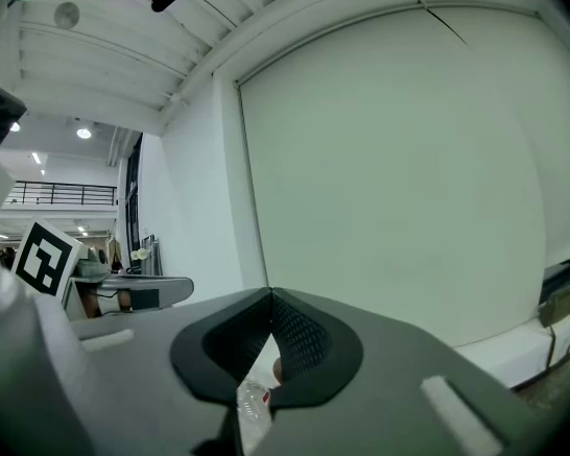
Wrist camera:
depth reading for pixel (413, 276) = 56.7 cm
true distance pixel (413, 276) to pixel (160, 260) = 208.7 cm
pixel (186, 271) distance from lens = 114.9 cm
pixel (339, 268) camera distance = 73.2 cm
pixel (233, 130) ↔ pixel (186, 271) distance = 114.8 cm
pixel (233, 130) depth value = 88.9 cm
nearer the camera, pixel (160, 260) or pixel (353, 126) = pixel (353, 126)
